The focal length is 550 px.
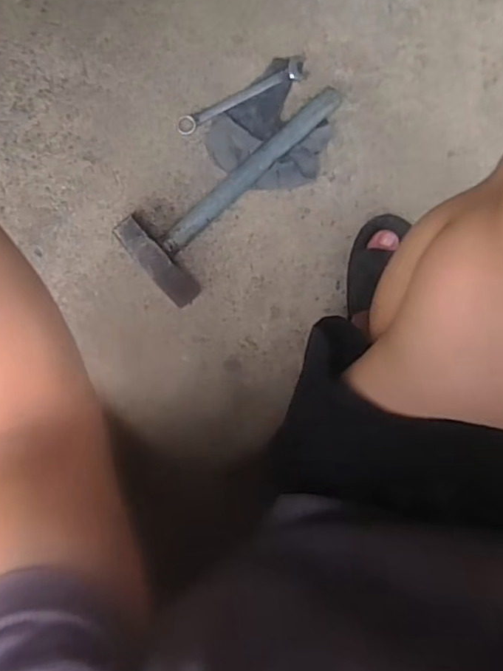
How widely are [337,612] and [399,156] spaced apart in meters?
0.55

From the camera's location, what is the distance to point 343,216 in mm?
666

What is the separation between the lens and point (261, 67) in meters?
0.62

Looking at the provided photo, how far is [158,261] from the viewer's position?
0.59 metres

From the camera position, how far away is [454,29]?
665 millimetres

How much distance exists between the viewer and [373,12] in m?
0.64

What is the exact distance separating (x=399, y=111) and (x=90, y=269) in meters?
0.42

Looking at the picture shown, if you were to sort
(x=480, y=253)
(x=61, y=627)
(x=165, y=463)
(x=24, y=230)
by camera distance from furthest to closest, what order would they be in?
(x=165, y=463) → (x=24, y=230) → (x=480, y=253) → (x=61, y=627)

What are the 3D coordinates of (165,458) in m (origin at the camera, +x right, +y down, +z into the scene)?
(-0.101, 0.134, 0.640)

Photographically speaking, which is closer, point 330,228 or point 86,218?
point 86,218

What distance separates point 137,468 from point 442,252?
0.44 m

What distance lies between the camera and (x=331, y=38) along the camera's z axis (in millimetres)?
634

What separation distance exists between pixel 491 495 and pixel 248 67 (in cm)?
49.9

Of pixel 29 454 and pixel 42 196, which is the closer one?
pixel 29 454

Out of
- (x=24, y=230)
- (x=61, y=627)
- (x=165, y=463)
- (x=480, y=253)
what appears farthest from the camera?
(x=165, y=463)

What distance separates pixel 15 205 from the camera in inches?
22.70

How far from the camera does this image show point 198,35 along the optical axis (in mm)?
600

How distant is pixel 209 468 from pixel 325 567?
349 mm

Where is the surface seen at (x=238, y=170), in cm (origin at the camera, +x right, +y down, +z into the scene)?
(-1.6, -18.9, 60.3)

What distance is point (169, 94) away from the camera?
599 millimetres

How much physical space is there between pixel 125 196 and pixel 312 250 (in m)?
0.23

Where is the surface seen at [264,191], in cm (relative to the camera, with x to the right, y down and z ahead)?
(1.5, -17.4, 63.9)

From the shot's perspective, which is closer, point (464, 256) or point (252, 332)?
point (464, 256)
